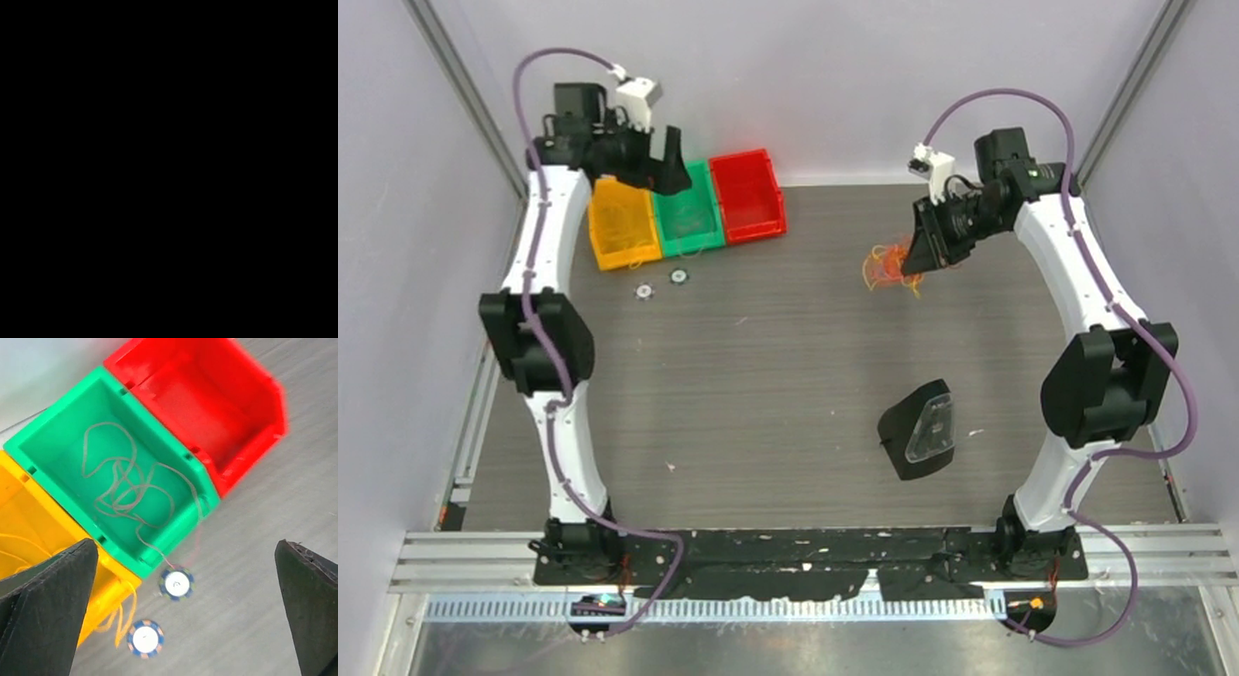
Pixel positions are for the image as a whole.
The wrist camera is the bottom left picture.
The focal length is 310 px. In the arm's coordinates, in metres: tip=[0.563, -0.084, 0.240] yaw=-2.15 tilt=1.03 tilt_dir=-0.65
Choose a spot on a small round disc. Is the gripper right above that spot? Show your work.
Small round disc: pixel (177, 583)
Going straight down, the gripper lands at: (171, 550)
Offset right in the image ≈ 0.010 m
Offset up in the image ≈ -0.039 m
Image right, in the arm's axes = (cos(yaw), sin(yaw)) = (cos(-2.15), sin(-2.15)) = (-0.547, -0.837)
Image up, in the arm's axes = (-sin(yaw), cos(yaw)) = (0.837, -0.547)
Move = offset right · image right + offset up · image up = 0.010 · (-0.547, -0.837) + (-0.039) · (0.837, -0.547) = (-0.038, 0.013) m
New position = tip + move = (0.563, -0.084) + (-0.038, 0.013) = (0.525, -0.071) m
Distance to move = √((-0.038)² + 0.013²) = 0.040 m
Lined up (within 0.02 m)? 0.040 ≥ 0.02, so no
